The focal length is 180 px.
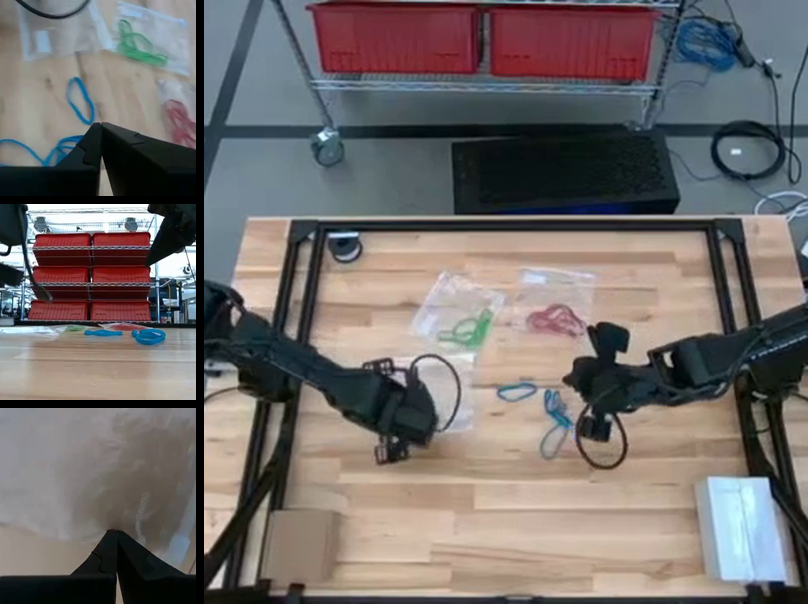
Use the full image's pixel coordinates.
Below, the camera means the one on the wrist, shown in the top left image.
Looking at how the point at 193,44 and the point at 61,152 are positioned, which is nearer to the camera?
the point at 61,152

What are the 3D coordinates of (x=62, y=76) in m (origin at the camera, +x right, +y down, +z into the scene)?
(-0.057, -0.034, 0.277)

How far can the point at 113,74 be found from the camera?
0.301m

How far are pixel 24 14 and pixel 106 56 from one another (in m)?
0.171

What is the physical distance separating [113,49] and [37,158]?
222mm

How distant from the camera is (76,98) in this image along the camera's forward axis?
0.873ft

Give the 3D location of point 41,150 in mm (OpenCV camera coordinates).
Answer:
(-74, 68, 222)

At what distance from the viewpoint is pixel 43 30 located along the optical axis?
1.011 feet

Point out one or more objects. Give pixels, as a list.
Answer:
- blue bands (81,102)

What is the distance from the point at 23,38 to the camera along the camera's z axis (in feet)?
0.957

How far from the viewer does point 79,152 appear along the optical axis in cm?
6.3

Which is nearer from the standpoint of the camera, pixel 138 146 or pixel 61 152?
pixel 138 146

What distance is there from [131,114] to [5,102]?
0.186 metres

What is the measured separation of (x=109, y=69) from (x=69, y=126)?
0.121 metres

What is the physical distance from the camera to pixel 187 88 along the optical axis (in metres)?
0.325

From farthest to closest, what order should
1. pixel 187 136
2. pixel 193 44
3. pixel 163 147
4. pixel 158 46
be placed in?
pixel 193 44
pixel 158 46
pixel 187 136
pixel 163 147

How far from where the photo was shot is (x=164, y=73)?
0.327m

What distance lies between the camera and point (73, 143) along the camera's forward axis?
0.773ft
